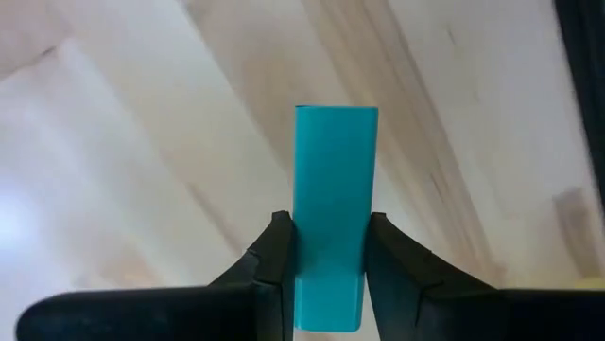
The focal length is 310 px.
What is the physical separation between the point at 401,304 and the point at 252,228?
0.101m

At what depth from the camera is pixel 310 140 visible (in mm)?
89

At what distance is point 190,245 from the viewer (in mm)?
160

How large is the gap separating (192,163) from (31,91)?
7.3 centimetres

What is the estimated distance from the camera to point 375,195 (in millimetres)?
157

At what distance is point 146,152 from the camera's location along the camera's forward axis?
14.3 cm

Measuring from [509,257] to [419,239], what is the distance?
58mm

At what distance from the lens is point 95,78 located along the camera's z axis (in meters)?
0.131

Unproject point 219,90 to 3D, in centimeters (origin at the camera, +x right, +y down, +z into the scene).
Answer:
(-3.8, -3.7, 13.6)

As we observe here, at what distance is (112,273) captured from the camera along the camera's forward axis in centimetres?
16.2

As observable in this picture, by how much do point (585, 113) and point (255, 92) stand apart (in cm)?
16.2

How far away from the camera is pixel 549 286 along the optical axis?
184 millimetres

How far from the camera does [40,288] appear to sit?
0.163 m

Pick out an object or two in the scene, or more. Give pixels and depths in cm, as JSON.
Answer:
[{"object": "cyan-blue block", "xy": [333, 189], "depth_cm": 9.1}]

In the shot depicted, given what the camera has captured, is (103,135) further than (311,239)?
Yes

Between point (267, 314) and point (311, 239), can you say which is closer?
point (267, 314)

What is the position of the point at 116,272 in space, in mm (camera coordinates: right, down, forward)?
(-101, 53, 162)
